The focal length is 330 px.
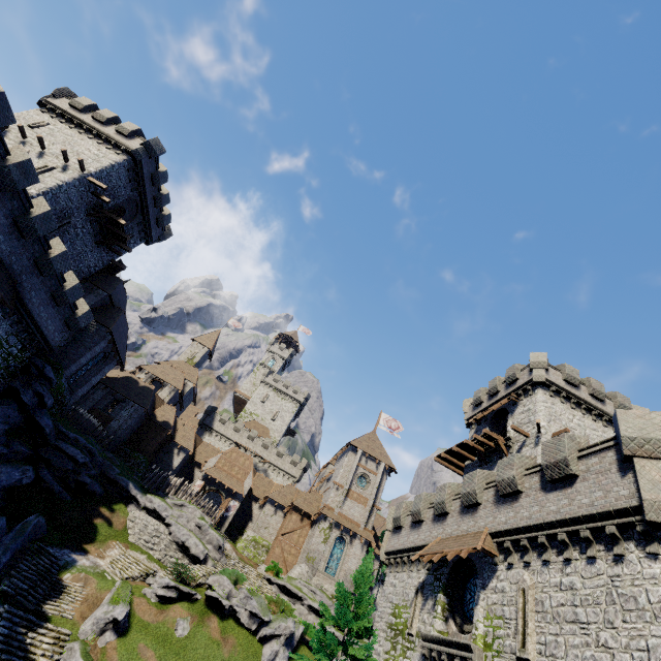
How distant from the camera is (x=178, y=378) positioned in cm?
4856

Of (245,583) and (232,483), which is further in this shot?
(232,483)

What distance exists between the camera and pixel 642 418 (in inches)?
470

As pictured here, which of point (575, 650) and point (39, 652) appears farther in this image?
point (39, 652)

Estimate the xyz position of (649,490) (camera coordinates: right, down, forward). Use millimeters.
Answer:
(10190, 5103, 10570)

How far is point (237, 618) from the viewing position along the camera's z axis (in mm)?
24594

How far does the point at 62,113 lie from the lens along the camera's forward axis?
30.1 meters

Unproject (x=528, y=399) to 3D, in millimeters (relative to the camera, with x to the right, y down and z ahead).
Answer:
(17261, 5994, 28844)

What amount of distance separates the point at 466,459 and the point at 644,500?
23.5 metres

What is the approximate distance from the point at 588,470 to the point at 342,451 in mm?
35046

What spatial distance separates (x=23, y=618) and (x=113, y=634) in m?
4.92

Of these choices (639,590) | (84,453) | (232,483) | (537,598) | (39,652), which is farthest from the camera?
(232,483)

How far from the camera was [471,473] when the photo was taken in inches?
758

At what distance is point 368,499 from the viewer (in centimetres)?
3997

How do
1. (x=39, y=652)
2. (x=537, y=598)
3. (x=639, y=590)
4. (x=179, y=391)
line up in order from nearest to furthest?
(x=639, y=590), (x=537, y=598), (x=39, y=652), (x=179, y=391)

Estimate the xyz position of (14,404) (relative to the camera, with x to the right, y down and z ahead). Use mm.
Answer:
(-22823, 5342, 23906)

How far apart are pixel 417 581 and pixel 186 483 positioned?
2593cm

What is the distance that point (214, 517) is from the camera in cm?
3578

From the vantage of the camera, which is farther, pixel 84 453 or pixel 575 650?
pixel 84 453

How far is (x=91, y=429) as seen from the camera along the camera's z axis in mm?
32156

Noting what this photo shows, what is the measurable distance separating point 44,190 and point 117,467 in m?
24.4

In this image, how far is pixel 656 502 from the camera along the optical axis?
10281 mm

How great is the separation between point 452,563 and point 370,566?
4998 mm
